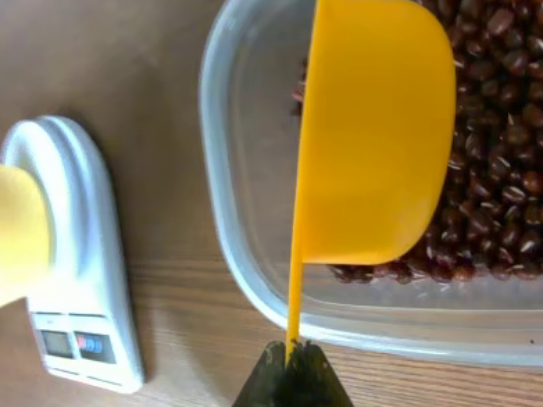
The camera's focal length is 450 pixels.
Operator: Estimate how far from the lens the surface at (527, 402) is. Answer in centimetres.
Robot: 16.2 centimetres.
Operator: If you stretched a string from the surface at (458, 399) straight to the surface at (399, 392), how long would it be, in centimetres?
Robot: 2.7 centimetres.
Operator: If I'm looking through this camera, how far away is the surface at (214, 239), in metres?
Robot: 0.278 metres.
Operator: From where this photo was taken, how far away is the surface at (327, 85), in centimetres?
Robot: 9.4 centimetres.
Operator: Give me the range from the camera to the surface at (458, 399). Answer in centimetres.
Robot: 18.0 centimetres.
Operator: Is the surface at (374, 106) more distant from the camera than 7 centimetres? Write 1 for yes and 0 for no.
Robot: 1
